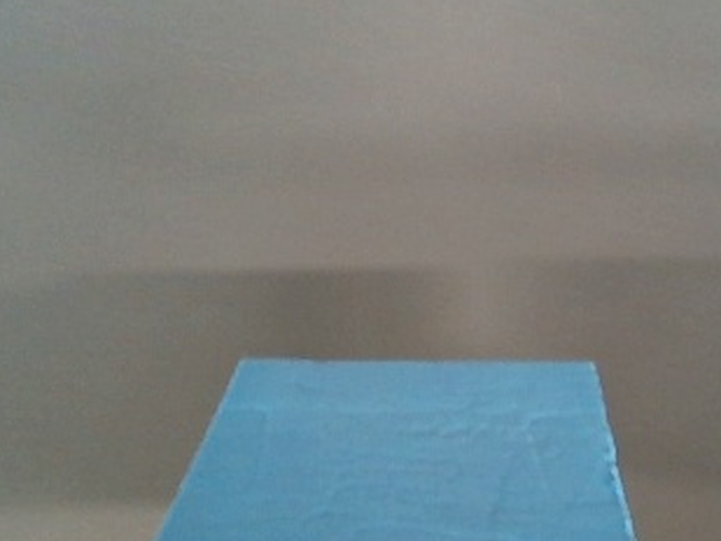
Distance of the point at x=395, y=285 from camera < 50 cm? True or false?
true
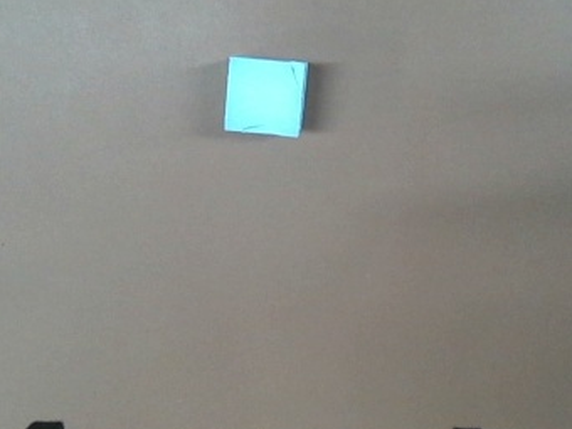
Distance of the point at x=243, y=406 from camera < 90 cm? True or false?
true
